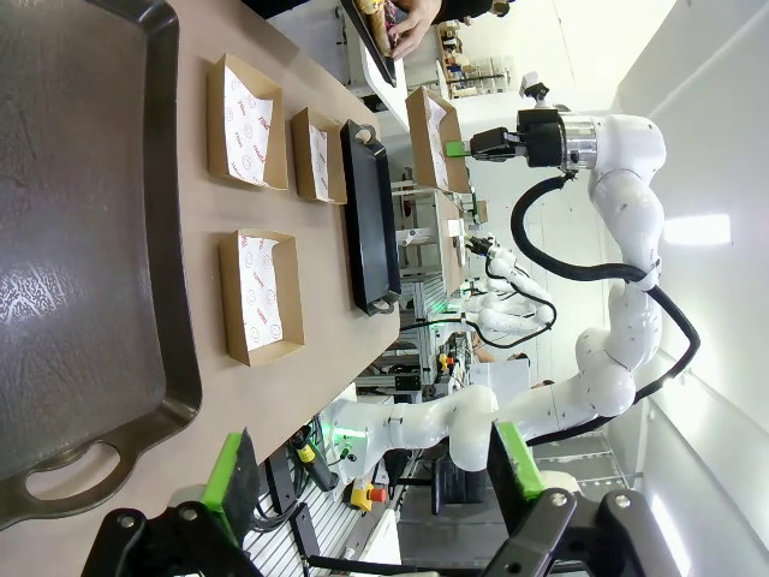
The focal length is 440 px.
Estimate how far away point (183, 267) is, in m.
0.34
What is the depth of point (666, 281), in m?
3.21
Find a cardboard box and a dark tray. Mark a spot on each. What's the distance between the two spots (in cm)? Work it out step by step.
Cardboard box: at (284, 251), depth ≈ 54.4 cm
Dark tray: at (375, 210), depth ≈ 98.4 cm
Offset across the image ≈ 17.4 cm
Depth offset = 98.4 - 54.4 = 44.0 cm
Total distance = √(offset across the image² + depth offset²) = √(17.4² + 44.0²) = 47.3 cm
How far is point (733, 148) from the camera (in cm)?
198.8
